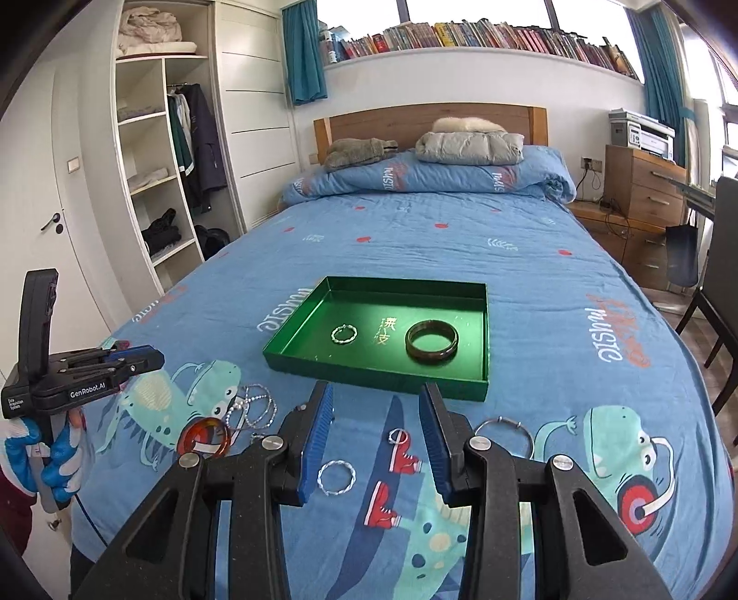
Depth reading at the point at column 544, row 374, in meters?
0.32
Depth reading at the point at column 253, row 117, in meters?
1.38
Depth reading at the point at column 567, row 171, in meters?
1.10
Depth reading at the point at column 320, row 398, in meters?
0.10
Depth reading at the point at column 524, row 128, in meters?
1.28
